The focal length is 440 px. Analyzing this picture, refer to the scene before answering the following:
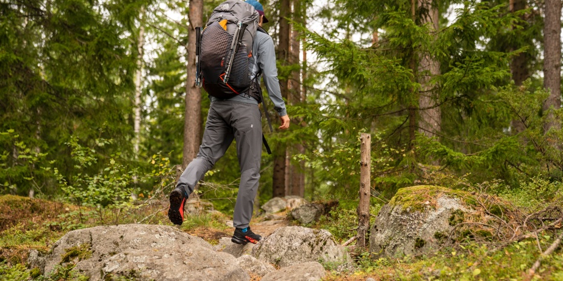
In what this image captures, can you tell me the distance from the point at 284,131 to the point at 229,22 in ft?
24.0

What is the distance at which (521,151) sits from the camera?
727 centimetres

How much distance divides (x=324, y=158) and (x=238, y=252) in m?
3.62

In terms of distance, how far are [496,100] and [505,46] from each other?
9.41 metres

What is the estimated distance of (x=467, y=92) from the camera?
7.76 m

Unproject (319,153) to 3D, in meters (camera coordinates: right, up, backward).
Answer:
(0.62, -0.22, -7.22)

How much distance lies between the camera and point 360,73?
6979 millimetres

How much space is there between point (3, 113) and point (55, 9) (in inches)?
121

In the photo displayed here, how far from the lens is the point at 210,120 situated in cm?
488

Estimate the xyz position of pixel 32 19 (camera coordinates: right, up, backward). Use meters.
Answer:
(-6.69, 3.25, -11.61)

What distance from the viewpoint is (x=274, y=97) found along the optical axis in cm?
469

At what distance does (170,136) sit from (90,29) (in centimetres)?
638

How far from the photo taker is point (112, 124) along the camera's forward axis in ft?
37.3

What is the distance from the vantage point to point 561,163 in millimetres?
6554

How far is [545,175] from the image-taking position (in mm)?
6503

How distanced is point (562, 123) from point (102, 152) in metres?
10.7

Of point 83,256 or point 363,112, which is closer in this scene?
point 83,256

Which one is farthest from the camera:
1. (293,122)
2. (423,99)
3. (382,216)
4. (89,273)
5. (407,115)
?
(293,122)

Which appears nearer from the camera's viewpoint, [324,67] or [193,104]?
[324,67]

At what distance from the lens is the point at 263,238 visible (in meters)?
4.68

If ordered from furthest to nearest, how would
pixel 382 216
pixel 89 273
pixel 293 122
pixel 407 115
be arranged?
pixel 293 122 > pixel 407 115 > pixel 382 216 > pixel 89 273

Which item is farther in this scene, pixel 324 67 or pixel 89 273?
pixel 324 67

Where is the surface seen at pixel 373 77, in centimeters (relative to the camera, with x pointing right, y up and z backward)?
(153, 105, -730)
